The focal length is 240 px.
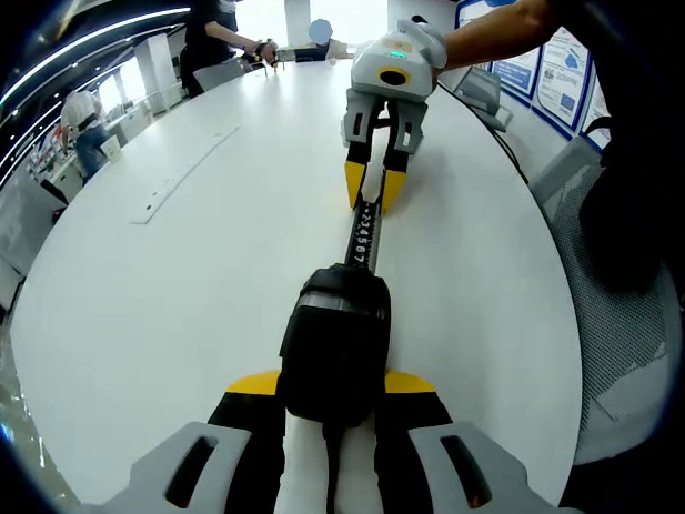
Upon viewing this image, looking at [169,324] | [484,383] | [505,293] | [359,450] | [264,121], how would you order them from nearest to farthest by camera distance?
1. [359,450]
2. [484,383]
3. [169,324]
4. [505,293]
5. [264,121]

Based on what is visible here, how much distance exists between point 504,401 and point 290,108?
664 millimetres

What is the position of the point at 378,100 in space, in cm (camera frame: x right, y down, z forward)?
(3.8, -16.4, 20.2)

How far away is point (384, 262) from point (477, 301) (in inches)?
3.88

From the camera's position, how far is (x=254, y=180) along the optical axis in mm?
293

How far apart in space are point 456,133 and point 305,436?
0.560m

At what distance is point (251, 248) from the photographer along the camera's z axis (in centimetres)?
22.5

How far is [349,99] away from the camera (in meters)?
0.200

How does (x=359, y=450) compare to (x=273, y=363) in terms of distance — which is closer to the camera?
(x=359, y=450)

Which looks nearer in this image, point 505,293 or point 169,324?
point 169,324

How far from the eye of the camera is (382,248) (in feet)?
0.738

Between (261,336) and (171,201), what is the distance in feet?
0.879

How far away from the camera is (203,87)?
86.2 cm

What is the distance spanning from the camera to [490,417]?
12.9 centimetres

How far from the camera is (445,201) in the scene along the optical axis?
0.268 meters

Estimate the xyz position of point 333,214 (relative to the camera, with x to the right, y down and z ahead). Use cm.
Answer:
(-1.0, -4.6, 25.1)

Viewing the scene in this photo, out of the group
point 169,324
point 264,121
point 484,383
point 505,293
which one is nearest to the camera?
point 484,383

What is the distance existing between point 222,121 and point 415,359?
640 mm

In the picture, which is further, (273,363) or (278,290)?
(278,290)

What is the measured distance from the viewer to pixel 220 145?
374mm

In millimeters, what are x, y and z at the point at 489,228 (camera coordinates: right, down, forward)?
(180, -36, 244)

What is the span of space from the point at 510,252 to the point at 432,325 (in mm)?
144

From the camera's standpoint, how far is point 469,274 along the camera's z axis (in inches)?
8.15
